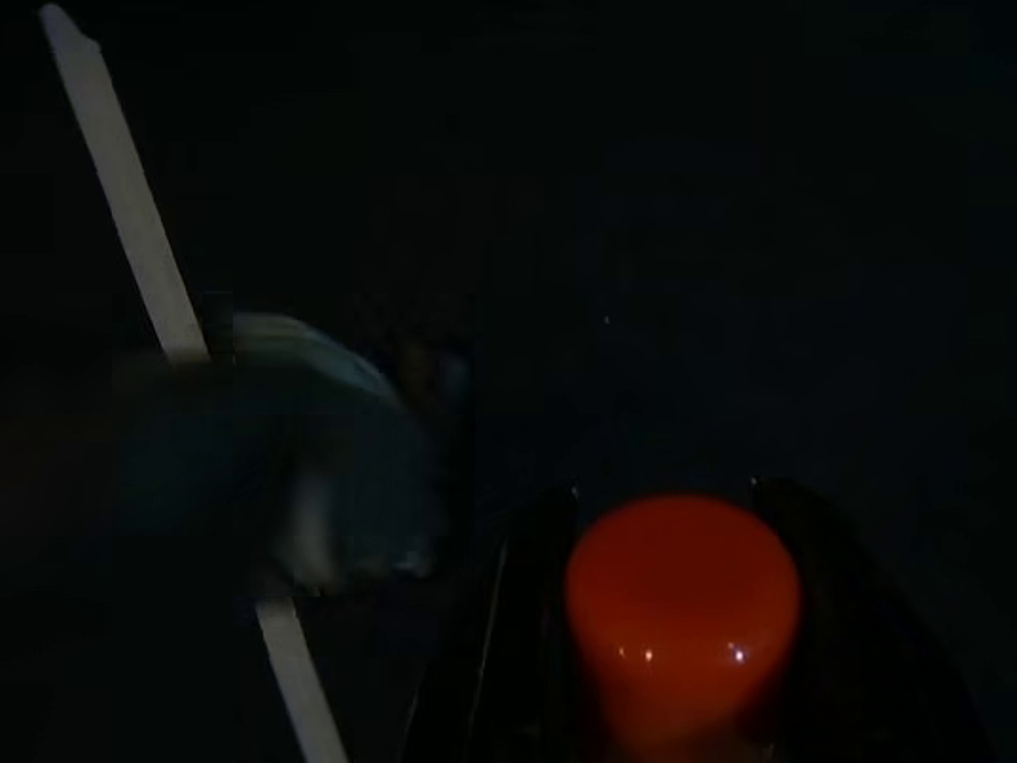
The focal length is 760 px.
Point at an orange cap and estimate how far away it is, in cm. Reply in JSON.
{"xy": [682, 584], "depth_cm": 7.3}
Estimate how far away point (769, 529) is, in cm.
8.2
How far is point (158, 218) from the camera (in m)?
0.521
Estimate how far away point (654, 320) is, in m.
0.590
